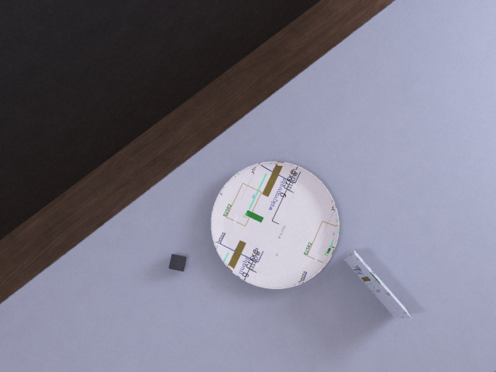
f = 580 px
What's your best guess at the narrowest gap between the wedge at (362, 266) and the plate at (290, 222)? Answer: 0.023 m
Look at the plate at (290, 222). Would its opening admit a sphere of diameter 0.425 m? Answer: No
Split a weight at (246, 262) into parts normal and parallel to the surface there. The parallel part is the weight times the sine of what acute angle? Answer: 1°
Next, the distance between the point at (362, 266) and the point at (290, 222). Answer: 0.149 m
